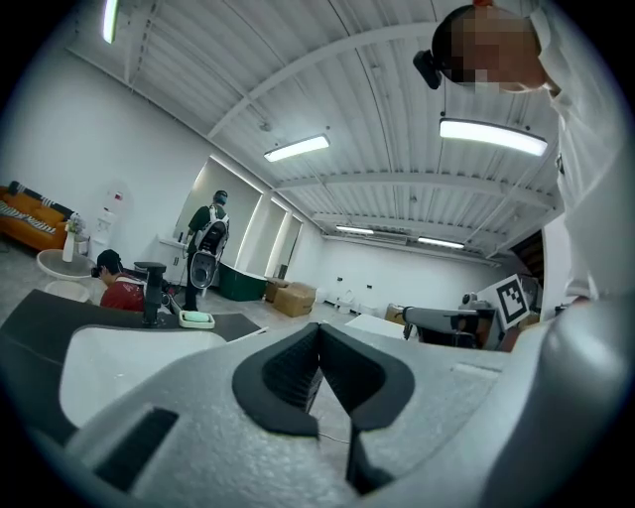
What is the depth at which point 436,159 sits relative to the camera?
5.133 feet

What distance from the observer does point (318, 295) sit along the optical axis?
503.7cm

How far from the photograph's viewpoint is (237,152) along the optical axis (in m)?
2.508

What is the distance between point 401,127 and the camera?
135.5 centimetres

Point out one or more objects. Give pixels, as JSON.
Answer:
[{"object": "black faucet", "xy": [150, 294]}]

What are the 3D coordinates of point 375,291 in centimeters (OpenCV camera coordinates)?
(185.8, 130.6, 462.3)

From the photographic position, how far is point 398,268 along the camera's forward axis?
4450mm

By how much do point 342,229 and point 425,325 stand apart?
4639mm

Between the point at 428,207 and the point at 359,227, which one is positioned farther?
the point at 359,227

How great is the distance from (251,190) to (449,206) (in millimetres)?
4386

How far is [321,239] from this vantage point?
556.2 centimetres

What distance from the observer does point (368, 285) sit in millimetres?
4759

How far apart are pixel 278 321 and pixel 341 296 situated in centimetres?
297.2

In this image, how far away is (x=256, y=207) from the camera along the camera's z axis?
11.726ft

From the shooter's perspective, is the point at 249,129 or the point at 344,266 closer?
the point at 249,129

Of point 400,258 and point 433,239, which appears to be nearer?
point 433,239

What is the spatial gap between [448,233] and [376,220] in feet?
6.120

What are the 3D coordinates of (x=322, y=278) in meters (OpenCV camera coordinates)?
(0.165, 1.006, 5.484)
